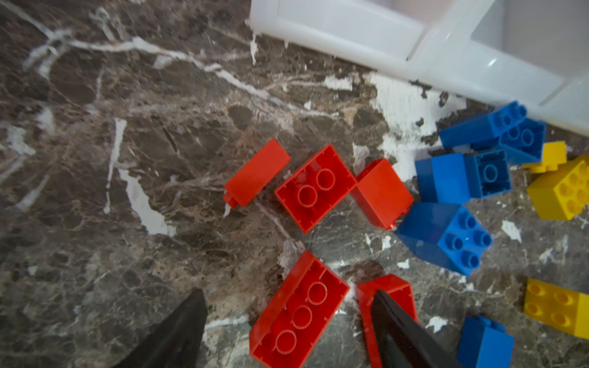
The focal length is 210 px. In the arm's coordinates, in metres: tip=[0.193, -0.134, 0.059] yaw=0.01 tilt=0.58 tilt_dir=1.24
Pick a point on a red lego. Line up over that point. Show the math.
Red lego: pixel (297, 315)
Spot straight below the gripper: (268, 267)
Offset right in the image ≈ 0.015 m
Offset up in the image ≈ -0.022 m
Image right, in the arm's axes = (cos(yaw), sin(yaw)) = (cos(0.01), sin(0.01)) = (1.000, 0.010)
Image up, in the arm's axes = (-sin(yaw), cos(yaw)) = (-0.010, 1.000)
Move = offset right × image right + offset up × image up = 0.015 × (1.000, 0.010) + (-0.022) × (-0.010, 1.000) = (0.015, -0.022) m
Goal = tip + move = (0.193, -0.134) + (0.015, -0.022) = (0.208, -0.156) m
Distance to move = √(0.015² + (-0.022)²) = 0.027 m
Lined up before the move (within 0.02 m)? 0.027 ≥ 0.02, so no
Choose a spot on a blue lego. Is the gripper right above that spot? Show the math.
Blue lego: pixel (485, 348)
Spot straight below the gripper: (268, 267)
Offset right in the image ≈ 0.169 m
Offset up in the image ≈ -0.065 m
Image right, in the arm's axes = (cos(yaw), sin(yaw)) = (cos(0.01), sin(0.01)) = (1.000, 0.010)
Image up, in the arm's axes = (-sin(yaw), cos(yaw)) = (-0.010, 1.000)
Move = offset right × image right + offset up × image up = 0.169 × (1.000, 0.010) + (-0.065) × (-0.010, 1.000) = (0.170, -0.063) m
Goal = tip + move = (0.193, -0.134) + (0.170, -0.063) = (0.363, -0.197) m
Distance to move = √(0.170² + (-0.063)²) = 0.181 m
Lined up (within 0.02 m)? 0.181 ≥ 0.02, so no
